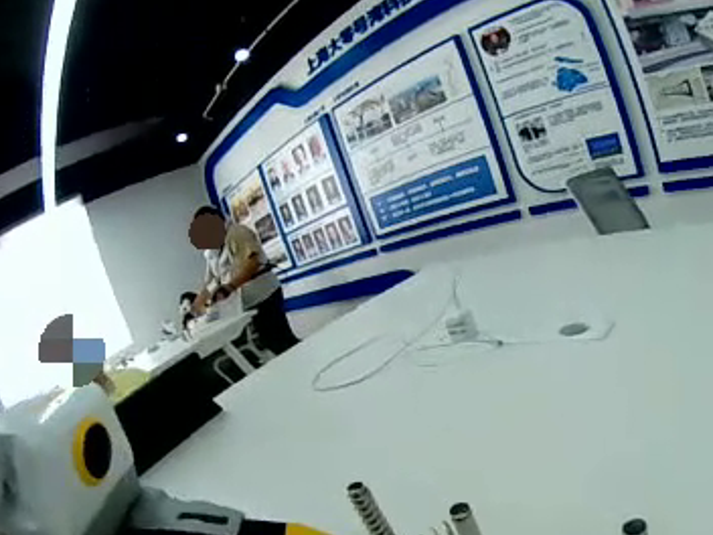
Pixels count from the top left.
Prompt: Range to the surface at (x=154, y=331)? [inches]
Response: Approx. 171.6 in.

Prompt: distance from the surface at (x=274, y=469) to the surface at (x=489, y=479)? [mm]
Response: Approx. 261 mm.

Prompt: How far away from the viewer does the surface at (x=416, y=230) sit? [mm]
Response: Approx. 2940 mm.

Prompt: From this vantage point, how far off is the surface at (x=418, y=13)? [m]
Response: Approx. 2.323 m.

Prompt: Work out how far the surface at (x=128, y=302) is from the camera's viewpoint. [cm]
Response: Approx. 422.1 cm.

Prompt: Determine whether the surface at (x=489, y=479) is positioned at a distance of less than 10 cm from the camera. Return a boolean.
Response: False

